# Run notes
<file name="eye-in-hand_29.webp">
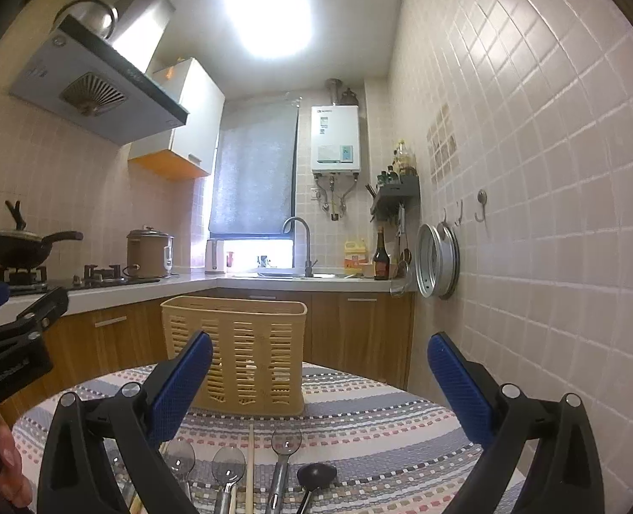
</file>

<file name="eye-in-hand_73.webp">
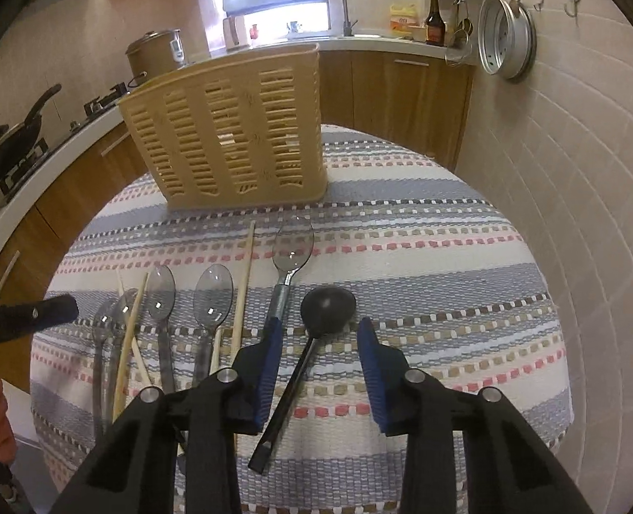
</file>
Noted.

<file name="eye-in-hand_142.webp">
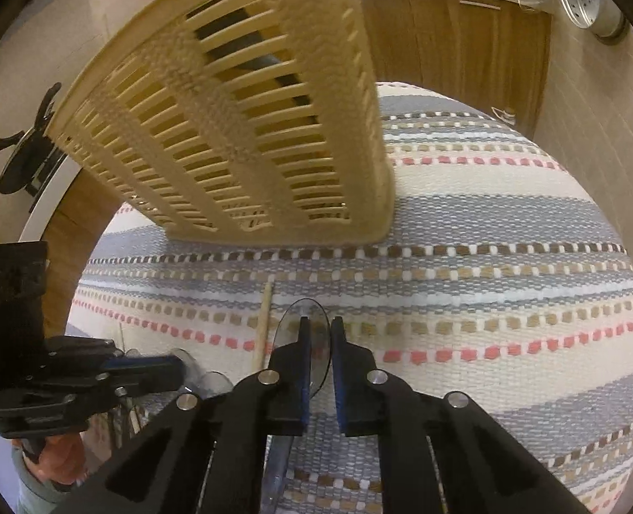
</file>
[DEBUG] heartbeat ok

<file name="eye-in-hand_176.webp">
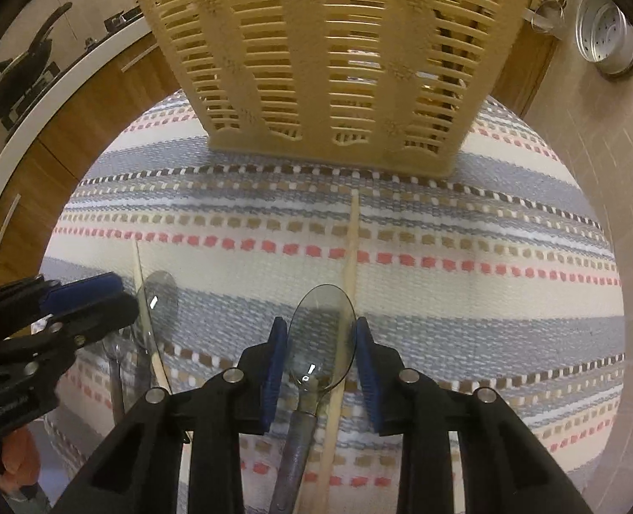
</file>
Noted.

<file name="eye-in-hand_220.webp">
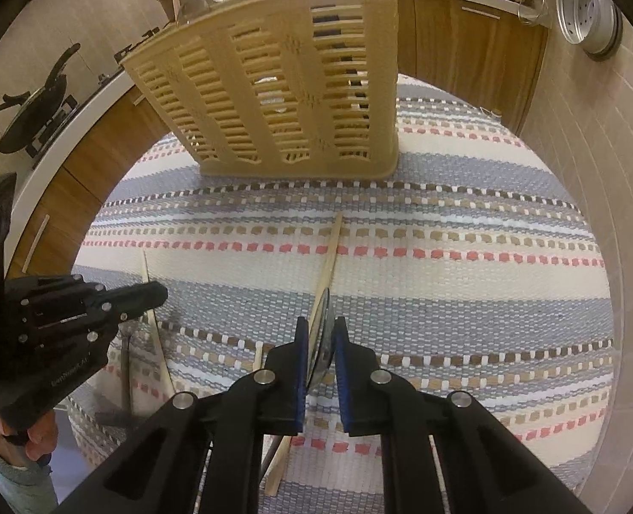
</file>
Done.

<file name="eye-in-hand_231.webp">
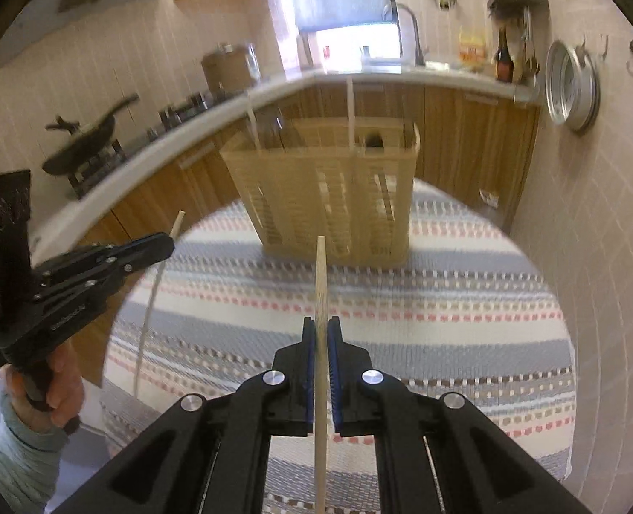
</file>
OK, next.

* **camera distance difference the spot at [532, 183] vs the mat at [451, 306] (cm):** 54.4
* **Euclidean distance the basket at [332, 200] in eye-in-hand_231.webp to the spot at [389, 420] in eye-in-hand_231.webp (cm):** 20.8
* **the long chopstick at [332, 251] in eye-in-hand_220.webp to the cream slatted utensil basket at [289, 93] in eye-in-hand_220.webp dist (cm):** 10.7
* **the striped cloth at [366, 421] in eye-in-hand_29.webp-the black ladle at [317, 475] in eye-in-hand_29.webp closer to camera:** black ladle
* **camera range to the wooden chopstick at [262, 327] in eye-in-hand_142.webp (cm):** 14.4
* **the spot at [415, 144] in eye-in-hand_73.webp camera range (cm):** 110.7
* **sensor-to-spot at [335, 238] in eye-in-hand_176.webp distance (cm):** 14.9
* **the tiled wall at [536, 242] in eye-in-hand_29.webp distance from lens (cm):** 35.0
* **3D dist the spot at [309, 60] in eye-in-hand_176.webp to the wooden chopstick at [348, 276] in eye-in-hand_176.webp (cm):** 11.4
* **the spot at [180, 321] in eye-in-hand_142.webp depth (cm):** 16.4
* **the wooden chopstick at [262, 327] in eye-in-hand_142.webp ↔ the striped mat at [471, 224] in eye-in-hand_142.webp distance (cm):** 13.6
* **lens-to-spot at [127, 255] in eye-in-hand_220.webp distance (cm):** 22.0
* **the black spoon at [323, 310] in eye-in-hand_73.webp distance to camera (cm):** 17.3
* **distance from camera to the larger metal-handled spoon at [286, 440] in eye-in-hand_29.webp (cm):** 24.9
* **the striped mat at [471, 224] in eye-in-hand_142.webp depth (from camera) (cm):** 13.4
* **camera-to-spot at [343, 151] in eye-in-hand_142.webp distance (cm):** 9.1
